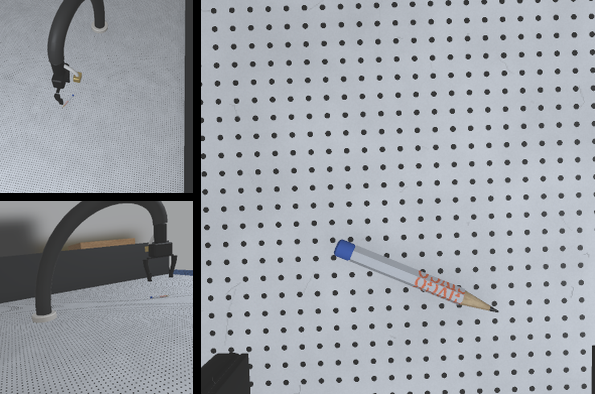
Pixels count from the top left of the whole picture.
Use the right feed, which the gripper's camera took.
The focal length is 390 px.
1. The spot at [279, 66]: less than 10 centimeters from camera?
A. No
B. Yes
A
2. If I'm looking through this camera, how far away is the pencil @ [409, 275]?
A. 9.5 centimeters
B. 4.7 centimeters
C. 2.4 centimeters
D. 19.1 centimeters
D
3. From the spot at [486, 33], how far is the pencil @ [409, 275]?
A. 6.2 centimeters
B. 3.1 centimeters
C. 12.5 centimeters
C
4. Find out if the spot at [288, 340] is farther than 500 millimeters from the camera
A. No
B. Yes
A
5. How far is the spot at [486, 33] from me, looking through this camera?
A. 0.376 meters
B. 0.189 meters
B
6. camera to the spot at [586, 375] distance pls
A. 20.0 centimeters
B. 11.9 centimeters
A
